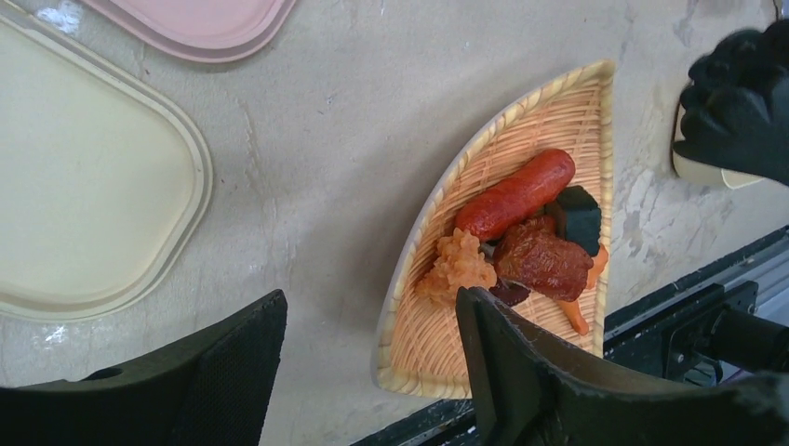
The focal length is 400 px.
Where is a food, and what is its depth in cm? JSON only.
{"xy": [500, 208], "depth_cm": 22.8}
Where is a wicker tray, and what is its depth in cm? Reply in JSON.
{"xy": [557, 118], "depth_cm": 25.0}
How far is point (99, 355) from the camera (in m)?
0.177
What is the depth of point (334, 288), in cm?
22.8
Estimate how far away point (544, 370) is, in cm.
7.4
